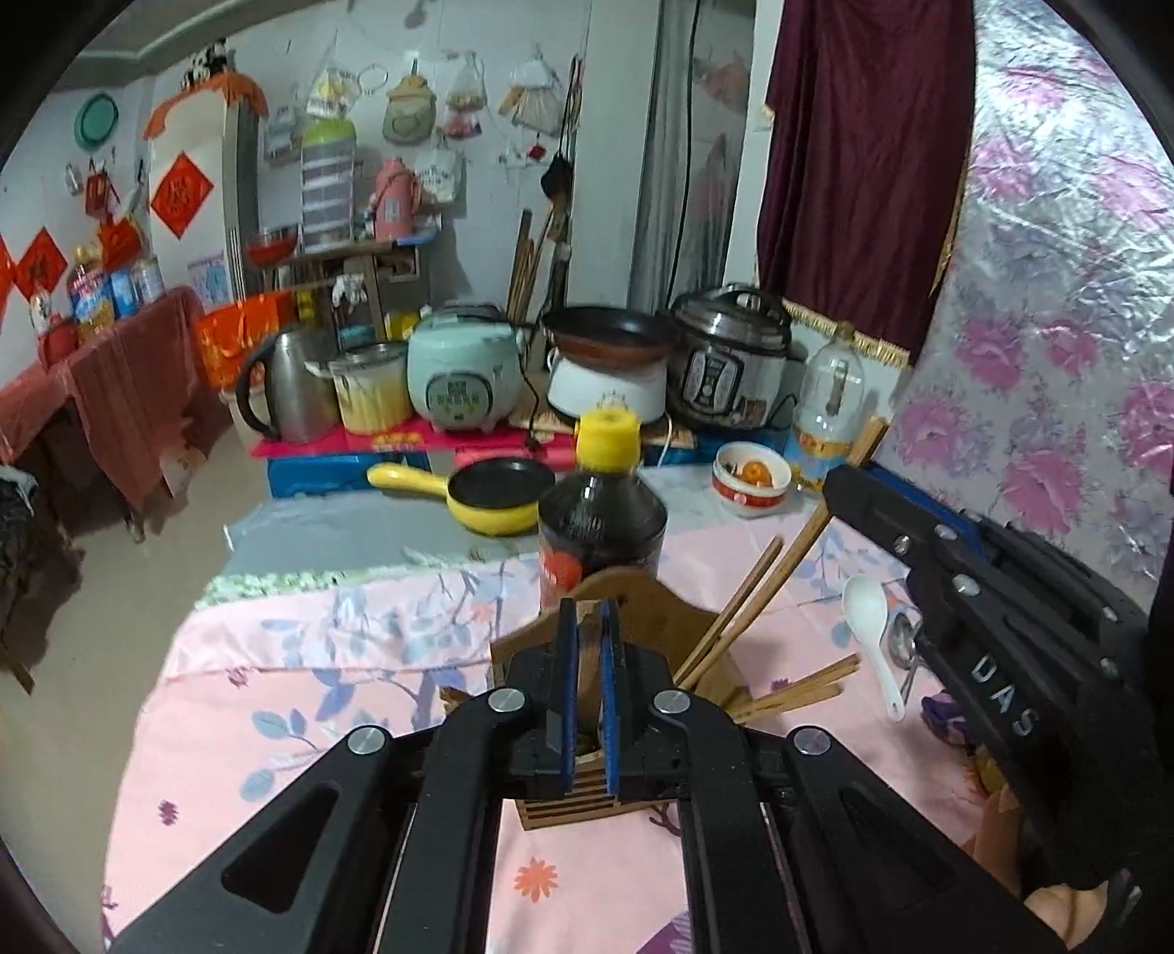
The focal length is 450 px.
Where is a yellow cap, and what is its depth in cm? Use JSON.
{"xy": [605, 432], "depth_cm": 22.9}
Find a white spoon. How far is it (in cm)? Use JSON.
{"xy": [866, 607], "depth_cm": 44.8}
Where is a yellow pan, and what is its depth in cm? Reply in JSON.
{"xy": [491, 494], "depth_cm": 59.0}
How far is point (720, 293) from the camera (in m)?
0.811
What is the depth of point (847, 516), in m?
0.127
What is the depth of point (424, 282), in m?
1.863
